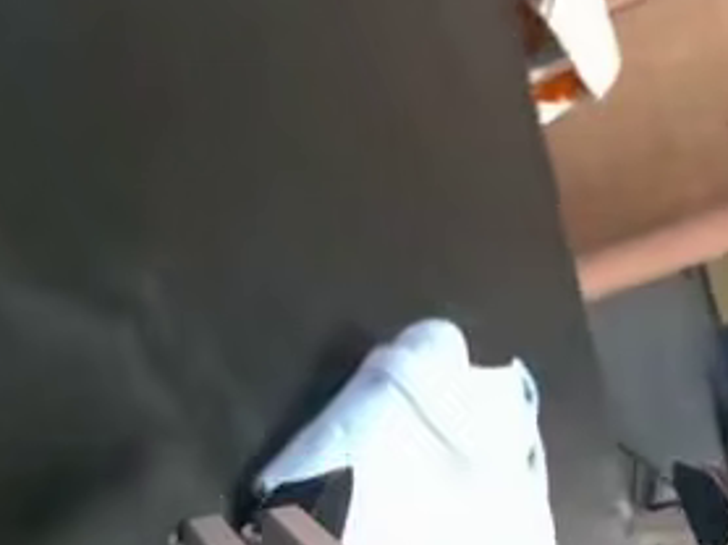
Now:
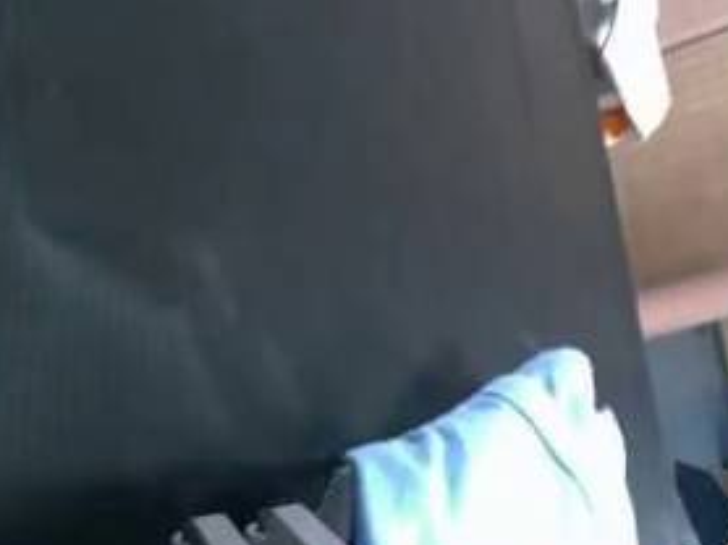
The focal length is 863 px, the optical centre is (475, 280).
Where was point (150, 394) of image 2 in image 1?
[109, 387]
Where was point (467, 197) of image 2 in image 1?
[387, 193]
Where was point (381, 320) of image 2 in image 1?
[305, 310]
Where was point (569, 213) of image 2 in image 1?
[497, 191]
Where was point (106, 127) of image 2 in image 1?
[58, 186]
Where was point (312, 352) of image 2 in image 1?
[244, 342]
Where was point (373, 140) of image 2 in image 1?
[292, 157]
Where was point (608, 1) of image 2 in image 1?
out of view
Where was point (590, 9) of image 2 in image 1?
out of view
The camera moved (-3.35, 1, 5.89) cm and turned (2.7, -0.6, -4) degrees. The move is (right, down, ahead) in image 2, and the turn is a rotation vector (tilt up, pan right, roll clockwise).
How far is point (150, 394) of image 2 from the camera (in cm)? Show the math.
Match in image 1: (109, 387)
Lens distortion: small
Corrected for the turn = (109, 387) rotated by (-2.7, 0.6, 4) degrees = (109, 402)
Shift in x = 109 − 150 = -41 px
Pixels from centre = 109 − 475 = -366 px
Depth = (focal length × move right − pixels from centre × move ahead) / shift = (863 × (-3.35) − (-366) × 5.89) / (-41) = (-2891.05 − (-2155.74)) / (-41) = -735.31 / (-41) = 17.9 cm
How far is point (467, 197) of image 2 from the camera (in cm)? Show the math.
Match in image 1: (387, 193)
Lens distortion: small
Corrected for the turn = (387, 193) rotated by (-2.7, 0.6, 4) degrees = (401, 228)
Shift in x = 401 − 467 = -66 px
Pixels from centre = 401 − 475 = -74 px
Depth = (focal length × move right − pixels from centre × move ahead) / shift = (863 × (-3.35) − (-74) × 5.89) / (-66) = (-2891.05 − (-435.86)) / (-66) = -2455.19 / (-66) = 37.2 cm
